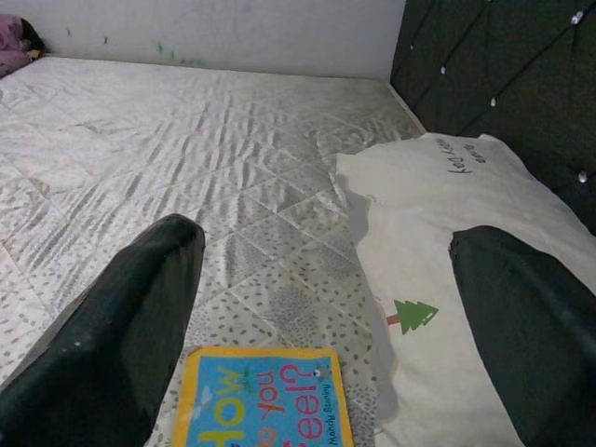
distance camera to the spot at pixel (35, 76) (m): 1.203
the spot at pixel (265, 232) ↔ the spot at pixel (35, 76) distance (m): 1.045
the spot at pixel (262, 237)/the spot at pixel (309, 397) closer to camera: spot at pixel (309, 397)
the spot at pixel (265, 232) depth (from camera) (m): 0.688
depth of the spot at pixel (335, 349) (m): 0.509
